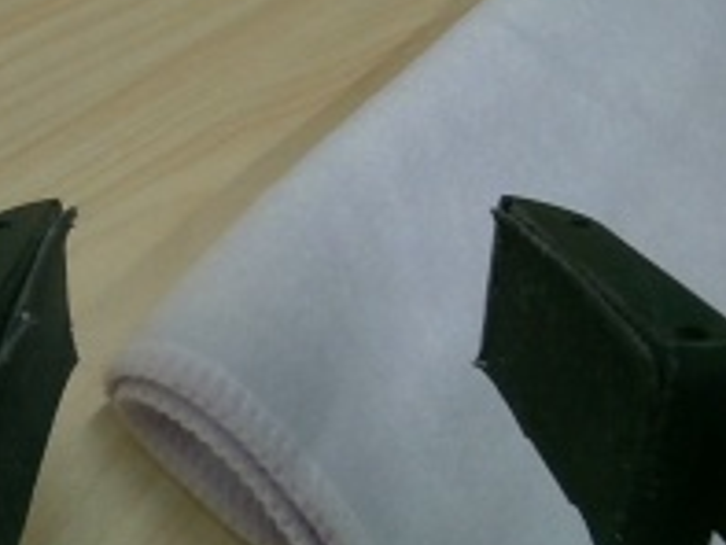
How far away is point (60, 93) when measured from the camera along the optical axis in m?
0.17

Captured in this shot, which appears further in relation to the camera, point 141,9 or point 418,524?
point 141,9

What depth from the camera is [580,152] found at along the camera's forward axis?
0.21 meters

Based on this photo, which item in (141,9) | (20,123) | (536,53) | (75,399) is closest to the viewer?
(75,399)

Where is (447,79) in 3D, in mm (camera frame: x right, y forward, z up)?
(20, 198, 47)

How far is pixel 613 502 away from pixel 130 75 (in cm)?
13.8

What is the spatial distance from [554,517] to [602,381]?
78 millimetres

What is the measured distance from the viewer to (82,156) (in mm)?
161

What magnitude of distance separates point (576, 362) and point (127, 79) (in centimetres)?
12.7

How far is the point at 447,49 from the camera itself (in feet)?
0.67

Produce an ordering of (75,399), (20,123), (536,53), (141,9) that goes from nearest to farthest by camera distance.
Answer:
(75,399)
(20,123)
(141,9)
(536,53)

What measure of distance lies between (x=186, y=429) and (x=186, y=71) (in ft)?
0.30

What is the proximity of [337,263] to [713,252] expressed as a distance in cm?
10.3

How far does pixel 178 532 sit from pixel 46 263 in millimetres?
67

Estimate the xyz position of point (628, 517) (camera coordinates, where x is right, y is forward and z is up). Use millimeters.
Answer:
(23, 80, -22)

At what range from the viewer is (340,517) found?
128 mm

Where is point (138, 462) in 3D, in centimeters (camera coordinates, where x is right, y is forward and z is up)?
(-3.9, 13.6, -3.3)

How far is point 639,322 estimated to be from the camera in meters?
0.08

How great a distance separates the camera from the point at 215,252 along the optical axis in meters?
0.15

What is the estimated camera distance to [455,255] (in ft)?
0.57

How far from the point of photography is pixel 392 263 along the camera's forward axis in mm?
164

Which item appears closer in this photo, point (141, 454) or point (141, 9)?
point (141, 454)

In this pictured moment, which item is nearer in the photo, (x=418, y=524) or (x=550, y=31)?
(x=418, y=524)
